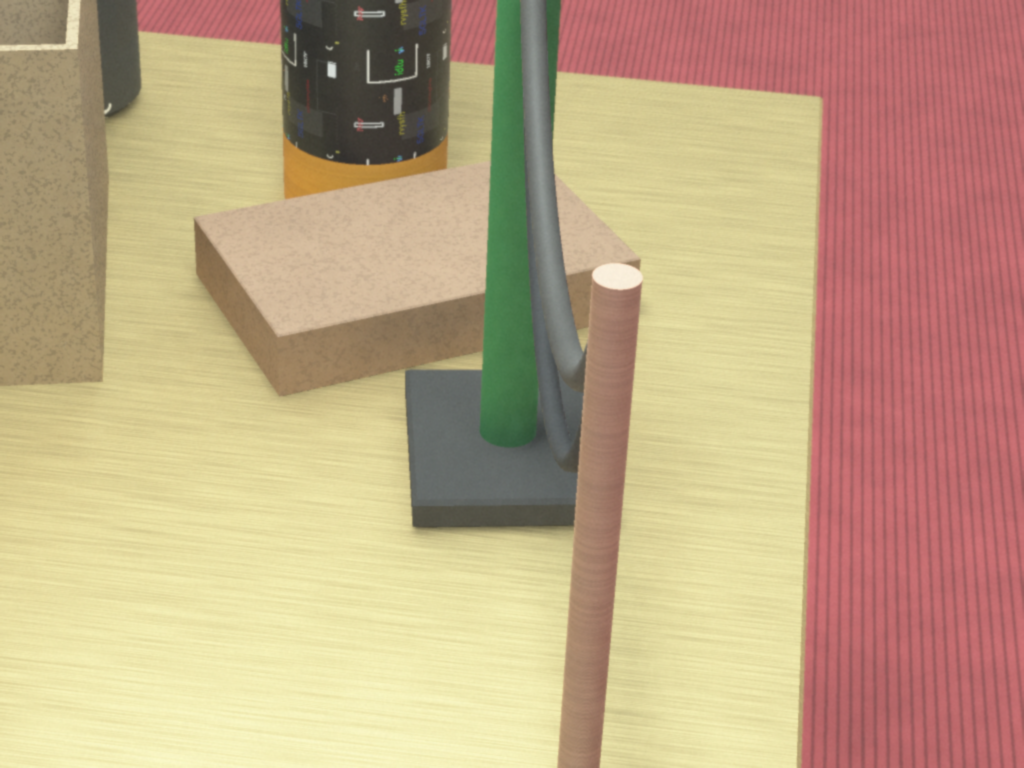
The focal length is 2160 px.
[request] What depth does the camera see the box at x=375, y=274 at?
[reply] Maybe 103.7 centimeters.
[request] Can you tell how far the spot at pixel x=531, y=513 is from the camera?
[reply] Roughly 92.8 centimeters.
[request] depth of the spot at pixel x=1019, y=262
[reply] It's about 268.0 centimeters away.
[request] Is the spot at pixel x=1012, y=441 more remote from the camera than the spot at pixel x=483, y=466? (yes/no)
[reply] Yes.
